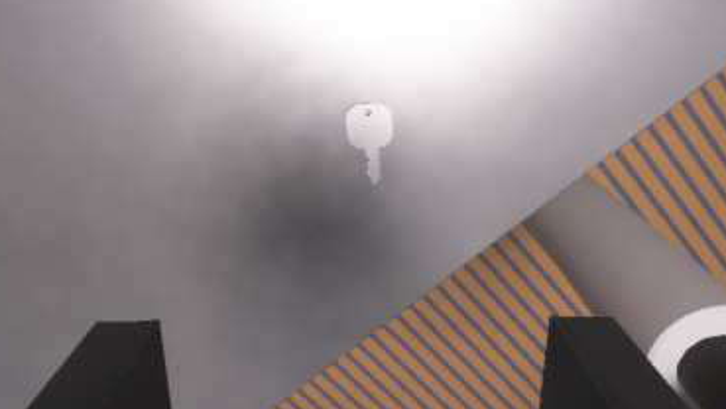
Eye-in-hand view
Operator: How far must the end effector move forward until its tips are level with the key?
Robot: Approx. 25.0 cm.
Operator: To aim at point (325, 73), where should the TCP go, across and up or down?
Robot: Left 1.6 cm; up 2.7 cm.
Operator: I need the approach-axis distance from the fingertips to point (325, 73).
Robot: Approx. 25.3 cm.
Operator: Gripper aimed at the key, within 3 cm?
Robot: Yes.
